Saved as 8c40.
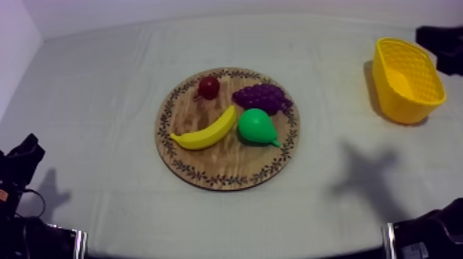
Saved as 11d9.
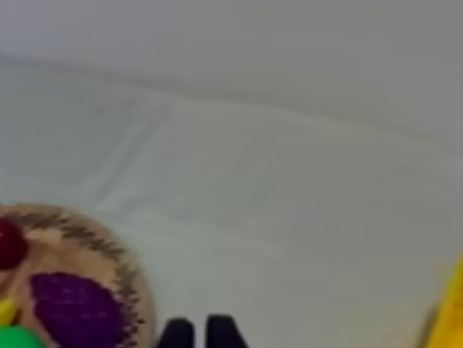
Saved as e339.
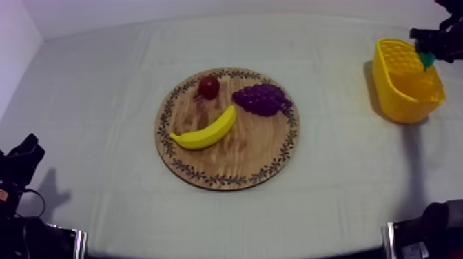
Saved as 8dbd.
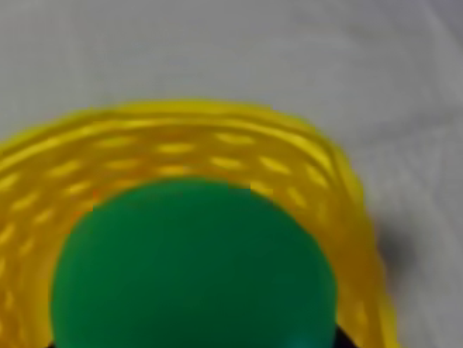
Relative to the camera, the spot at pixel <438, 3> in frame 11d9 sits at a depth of 51.9 cm.
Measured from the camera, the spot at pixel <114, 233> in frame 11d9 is 53.7 cm away.
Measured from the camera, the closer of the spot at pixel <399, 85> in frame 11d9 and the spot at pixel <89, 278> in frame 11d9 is the spot at pixel <89, 278> in frame 11d9.
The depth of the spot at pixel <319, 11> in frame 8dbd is 34.6 cm.
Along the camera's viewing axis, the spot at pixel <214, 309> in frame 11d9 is 48.1 cm out.
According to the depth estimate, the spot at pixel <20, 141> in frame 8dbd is 19.1 cm from the camera.
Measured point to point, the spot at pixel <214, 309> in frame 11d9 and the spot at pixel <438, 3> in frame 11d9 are 37.8 cm apart.
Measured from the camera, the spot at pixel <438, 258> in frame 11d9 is 52.5 cm away.
